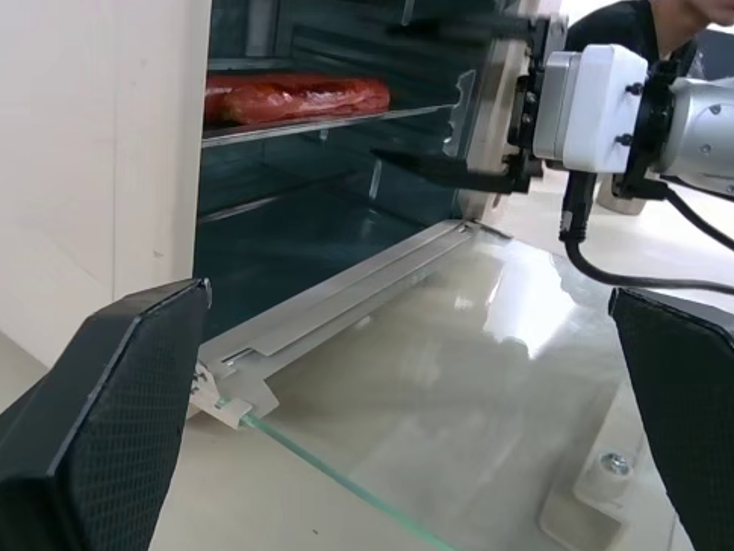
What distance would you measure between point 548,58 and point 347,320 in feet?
0.53

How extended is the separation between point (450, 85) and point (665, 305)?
334 millimetres

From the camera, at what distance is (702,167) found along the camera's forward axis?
282 mm

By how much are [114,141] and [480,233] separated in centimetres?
32.5

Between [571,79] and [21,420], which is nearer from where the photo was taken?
[21,420]

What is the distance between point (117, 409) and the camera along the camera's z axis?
2.58 inches

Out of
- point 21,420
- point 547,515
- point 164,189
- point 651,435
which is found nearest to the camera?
point 21,420

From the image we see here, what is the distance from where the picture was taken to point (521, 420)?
11.33 inches

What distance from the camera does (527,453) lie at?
0.27 metres

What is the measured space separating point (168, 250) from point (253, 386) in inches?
2.47

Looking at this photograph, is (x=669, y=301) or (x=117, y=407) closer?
(x=117, y=407)

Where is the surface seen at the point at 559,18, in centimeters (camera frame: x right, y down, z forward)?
(10.4, -13.9, 31.8)

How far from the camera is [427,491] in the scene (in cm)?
24.0

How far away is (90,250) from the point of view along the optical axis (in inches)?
7.87

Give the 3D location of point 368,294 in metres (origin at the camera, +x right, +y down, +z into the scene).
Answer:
(0.001, 0.009, 0.292)

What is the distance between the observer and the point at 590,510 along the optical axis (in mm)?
244

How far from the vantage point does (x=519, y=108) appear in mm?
312

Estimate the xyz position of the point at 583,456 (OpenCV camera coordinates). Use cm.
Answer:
(9.9, 8.3, 27.2)

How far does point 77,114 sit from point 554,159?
220mm

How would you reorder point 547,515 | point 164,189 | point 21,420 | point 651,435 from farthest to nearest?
point 547,515
point 164,189
point 651,435
point 21,420

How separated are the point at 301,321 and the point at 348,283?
4.6 centimetres

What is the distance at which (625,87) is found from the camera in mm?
269

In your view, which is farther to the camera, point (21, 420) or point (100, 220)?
point (100, 220)
